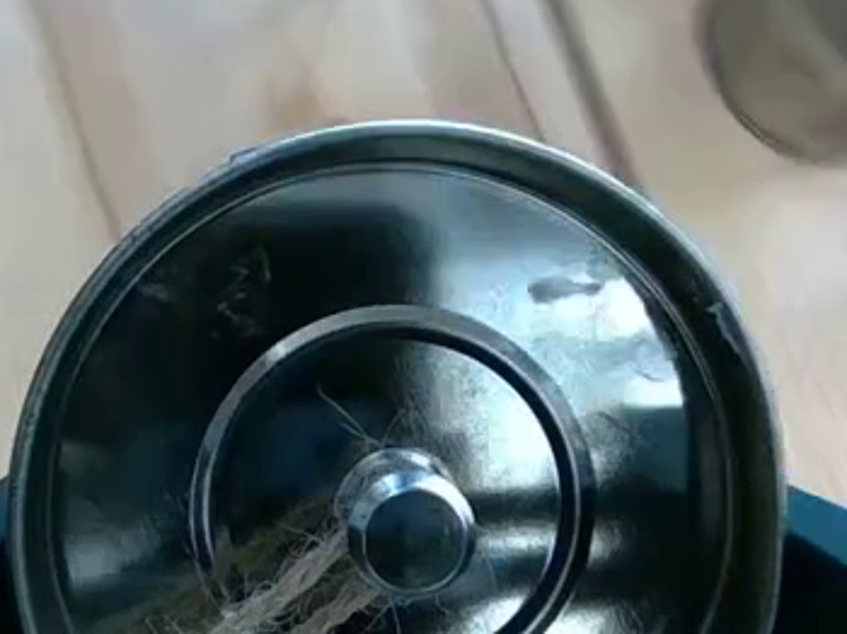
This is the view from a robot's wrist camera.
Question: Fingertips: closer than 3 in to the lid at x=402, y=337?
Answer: yes

